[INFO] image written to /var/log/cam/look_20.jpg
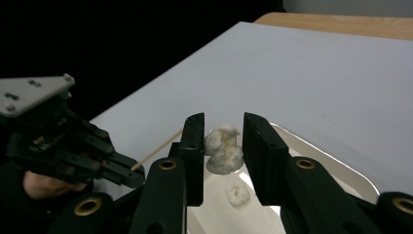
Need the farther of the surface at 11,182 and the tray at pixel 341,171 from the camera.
the surface at 11,182
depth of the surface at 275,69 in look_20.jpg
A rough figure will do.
~14 inches
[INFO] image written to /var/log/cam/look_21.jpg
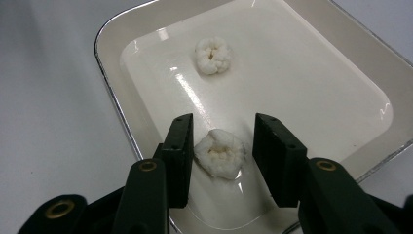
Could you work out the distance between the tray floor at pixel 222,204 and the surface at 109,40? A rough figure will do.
~5 inches
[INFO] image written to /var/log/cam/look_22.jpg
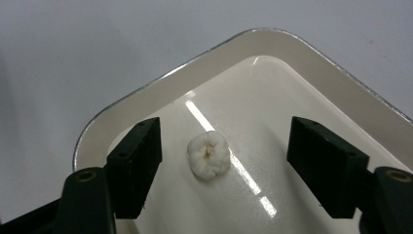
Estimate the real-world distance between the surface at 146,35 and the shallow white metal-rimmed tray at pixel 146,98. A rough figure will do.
~3 inches
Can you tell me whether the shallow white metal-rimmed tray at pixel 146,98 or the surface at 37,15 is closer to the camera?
the shallow white metal-rimmed tray at pixel 146,98
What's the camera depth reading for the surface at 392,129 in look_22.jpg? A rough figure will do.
~4 inches
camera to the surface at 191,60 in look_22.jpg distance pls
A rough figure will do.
~5 inches
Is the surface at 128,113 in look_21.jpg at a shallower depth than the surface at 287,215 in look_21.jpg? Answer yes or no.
no
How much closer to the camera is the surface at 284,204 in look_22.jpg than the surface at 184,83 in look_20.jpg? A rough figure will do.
14 inches
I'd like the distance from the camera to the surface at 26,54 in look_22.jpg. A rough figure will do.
~7 inches
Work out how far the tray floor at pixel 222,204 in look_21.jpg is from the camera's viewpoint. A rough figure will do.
~4 inches
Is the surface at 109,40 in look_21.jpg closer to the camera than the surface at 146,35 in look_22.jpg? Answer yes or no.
yes
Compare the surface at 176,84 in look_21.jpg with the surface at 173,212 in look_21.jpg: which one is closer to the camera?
the surface at 173,212 in look_21.jpg
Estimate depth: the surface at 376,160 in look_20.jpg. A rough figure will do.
~8 inches
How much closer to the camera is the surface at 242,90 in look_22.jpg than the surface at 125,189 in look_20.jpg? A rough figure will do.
6 inches
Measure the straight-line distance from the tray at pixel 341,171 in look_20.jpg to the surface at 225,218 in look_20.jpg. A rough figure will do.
~5 inches
